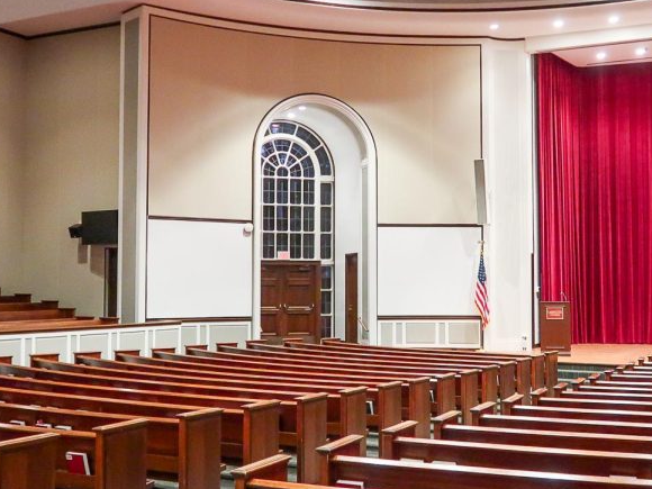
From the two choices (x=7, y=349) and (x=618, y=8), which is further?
(x=618, y=8)

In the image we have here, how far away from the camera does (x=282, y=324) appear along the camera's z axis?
45.1 ft

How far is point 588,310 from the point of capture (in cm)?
1487

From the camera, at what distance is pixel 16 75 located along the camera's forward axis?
538 inches

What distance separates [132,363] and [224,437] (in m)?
3.35

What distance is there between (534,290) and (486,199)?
1.71m

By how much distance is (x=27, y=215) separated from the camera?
13616mm

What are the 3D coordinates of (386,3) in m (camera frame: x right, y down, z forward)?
(0.93, -3.68, 12.73)

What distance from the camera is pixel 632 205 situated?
14700mm

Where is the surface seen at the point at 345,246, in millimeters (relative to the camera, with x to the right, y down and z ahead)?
(344, 37, 14215)

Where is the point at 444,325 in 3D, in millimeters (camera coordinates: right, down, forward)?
(1920, 1304, 13411)

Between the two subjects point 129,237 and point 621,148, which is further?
point 621,148

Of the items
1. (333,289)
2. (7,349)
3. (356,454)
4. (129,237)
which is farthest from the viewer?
(333,289)

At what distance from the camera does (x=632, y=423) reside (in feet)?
12.9

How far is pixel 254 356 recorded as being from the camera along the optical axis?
8.81 meters

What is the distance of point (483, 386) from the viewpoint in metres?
6.64

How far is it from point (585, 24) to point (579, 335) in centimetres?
541

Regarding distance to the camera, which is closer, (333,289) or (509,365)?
(509,365)

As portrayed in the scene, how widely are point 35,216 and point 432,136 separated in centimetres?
654

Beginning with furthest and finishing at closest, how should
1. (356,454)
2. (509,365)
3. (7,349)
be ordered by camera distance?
(7,349) → (509,365) → (356,454)

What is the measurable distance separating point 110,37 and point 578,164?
8.21m

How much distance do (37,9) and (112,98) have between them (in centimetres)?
748

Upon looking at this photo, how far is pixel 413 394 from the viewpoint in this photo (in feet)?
18.4
